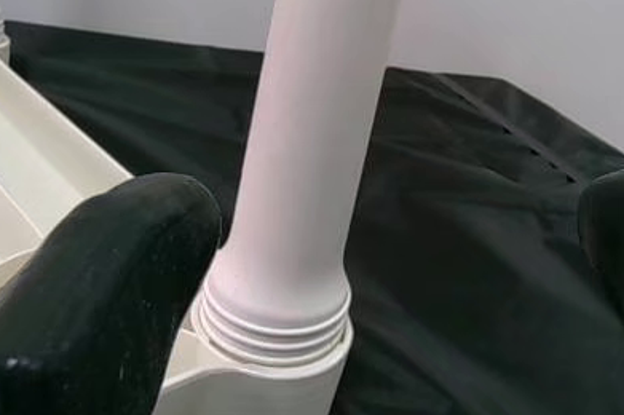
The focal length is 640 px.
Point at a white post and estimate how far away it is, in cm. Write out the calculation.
Pixel: (276, 291)
Edges: (269, 44), (384, 70)
Apparent span = sqrt((384 - 269)^2 + (70 - 44)^2) = 118 px
Physical span: about 3.5 cm
Distance = focal length * physical span / apparent span = 640 * 3.5 / 118 = 19.0 cm
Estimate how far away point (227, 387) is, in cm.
19.8
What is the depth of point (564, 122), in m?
0.689
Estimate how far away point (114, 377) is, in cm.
6.5
